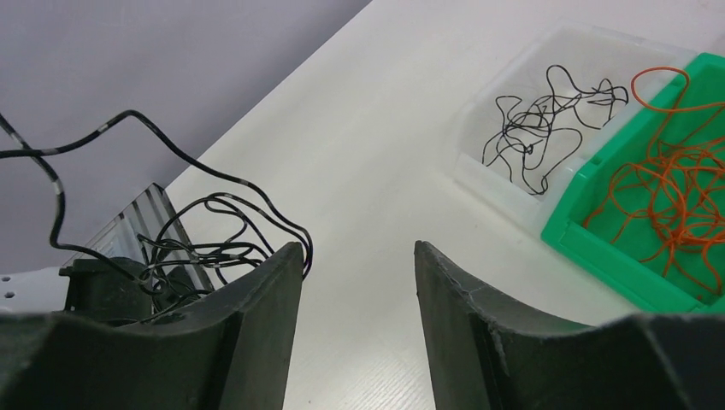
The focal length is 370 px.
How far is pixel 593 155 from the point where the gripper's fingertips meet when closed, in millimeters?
226

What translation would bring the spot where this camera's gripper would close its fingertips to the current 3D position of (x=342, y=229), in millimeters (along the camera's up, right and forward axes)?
(-10, -20, 284)

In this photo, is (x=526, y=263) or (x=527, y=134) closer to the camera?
(x=526, y=263)

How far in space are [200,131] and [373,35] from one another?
0.339 meters

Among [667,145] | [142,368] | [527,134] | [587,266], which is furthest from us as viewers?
[527,134]

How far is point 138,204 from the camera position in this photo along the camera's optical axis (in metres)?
0.625

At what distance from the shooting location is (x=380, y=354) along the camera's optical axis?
1.135 ft

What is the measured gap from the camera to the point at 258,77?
653mm

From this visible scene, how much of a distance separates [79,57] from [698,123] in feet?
2.284

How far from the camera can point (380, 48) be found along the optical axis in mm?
576

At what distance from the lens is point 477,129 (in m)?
0.361

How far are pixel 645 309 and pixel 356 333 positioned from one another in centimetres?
23.7

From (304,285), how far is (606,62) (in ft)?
1.241

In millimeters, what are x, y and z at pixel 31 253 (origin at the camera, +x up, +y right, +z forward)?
(-76, -532, 591)

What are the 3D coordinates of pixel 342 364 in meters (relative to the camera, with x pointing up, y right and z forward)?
(-0.152, -0.018, 0.355)

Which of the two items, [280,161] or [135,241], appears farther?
[135,241]

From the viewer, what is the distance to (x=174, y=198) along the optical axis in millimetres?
592

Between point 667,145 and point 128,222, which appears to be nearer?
point 667,145

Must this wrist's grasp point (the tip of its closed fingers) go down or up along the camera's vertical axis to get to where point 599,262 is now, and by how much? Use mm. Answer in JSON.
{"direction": "down", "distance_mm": 26}

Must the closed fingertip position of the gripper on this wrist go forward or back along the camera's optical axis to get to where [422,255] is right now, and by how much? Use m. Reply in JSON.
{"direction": "back", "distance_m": 0.020}

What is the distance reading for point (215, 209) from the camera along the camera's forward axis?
0.539m

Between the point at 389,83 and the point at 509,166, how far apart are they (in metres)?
0.244

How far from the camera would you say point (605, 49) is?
33.7cm

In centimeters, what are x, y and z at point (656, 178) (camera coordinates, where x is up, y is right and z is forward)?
(2.4, 25.7, 31.8)

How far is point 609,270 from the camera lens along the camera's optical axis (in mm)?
275

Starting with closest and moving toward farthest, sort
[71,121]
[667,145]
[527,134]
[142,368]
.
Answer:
[142,368] → [667,145] → [527,134] → [71,121]

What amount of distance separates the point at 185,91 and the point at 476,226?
502 mm
